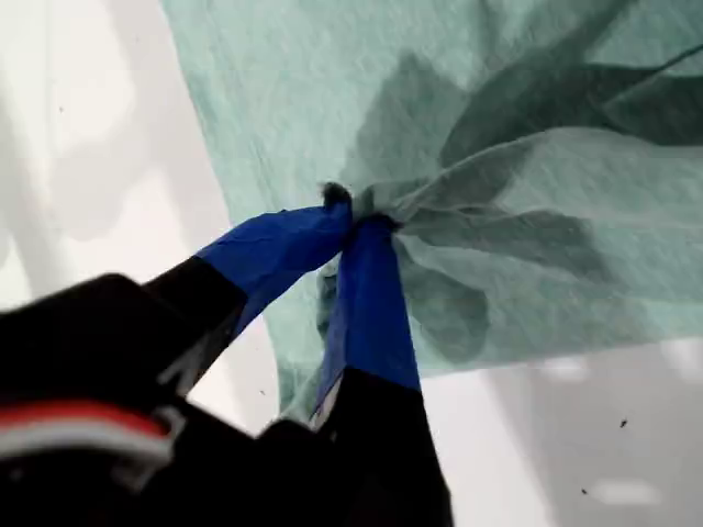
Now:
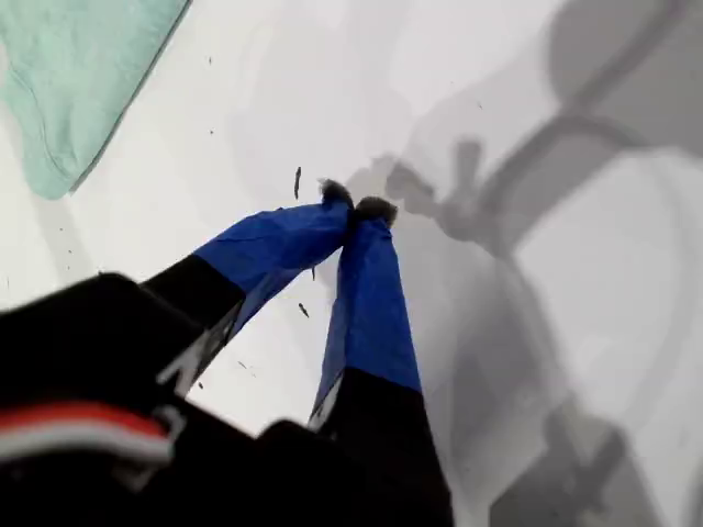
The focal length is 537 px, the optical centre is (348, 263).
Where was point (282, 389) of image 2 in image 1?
out of view
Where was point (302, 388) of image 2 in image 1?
out of view
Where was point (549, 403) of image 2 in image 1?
out of view
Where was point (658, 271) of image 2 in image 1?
out of view
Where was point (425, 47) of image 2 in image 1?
out of view
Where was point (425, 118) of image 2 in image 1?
out of view
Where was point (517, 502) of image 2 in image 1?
out of view
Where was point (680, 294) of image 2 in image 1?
out of view
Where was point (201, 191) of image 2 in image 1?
[472, 446]
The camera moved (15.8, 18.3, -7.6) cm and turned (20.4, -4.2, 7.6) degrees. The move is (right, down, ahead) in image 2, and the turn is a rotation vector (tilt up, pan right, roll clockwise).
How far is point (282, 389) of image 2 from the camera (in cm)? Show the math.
In image 1: out of view, so can't triangulate
Depth ≈ 25.2 cm
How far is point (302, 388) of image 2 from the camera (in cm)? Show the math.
In image 1: out of view, so can't triangulate
Depth ≈ 24.4 cm
